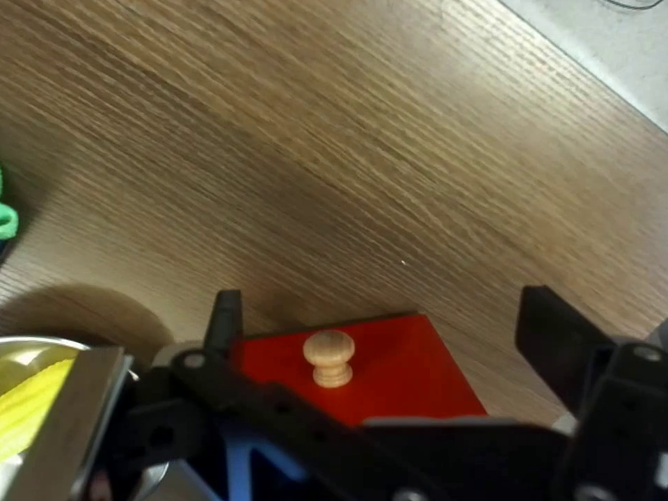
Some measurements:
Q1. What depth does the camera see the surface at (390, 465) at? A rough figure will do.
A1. ~7 centimeters

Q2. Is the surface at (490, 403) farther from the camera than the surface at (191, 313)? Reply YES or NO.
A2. YES

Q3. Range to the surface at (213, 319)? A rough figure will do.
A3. ~13 centimeters

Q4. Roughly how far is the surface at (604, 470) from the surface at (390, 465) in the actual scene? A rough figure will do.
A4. ~3 centimeters

